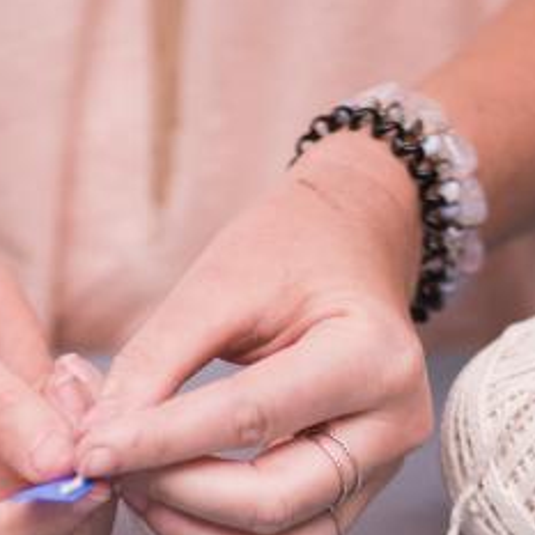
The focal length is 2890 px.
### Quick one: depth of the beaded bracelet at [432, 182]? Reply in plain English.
Around 893 millimeters.

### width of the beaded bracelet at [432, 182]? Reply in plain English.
Somewhere near 66 millimeters.

